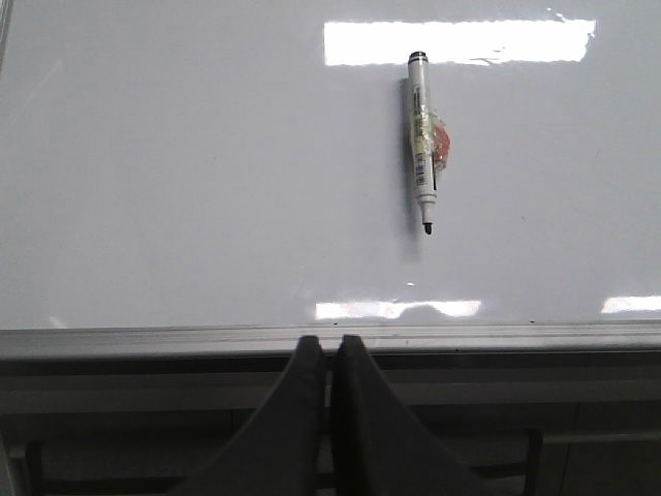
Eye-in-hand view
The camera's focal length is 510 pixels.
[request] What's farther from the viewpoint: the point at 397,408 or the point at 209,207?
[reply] In this photo, of the point at 397,408 and the point at 209,207, the more distant one is the point at 209,207.
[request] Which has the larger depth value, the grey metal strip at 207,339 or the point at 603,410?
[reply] Measured from the camera, the farther of the grey metal strip at 207,339 and the point at 603,410 is the point at 603,410.
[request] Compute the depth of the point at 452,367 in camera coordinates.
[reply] Looking through the camera, the point at 452,367 is about 14.1 inches away.
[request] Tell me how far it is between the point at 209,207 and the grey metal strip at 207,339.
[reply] The direct distance between the point at 209,207 and the grey metal strip at 207,339 works out to 3.6 inches.
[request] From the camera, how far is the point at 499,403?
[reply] Relative to the camera, the point at 499,403 sits at a depth of 15.8 inches.
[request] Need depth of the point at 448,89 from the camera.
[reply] In camera coordinates, the point at 448,89 has a depth of 15.6 inches.
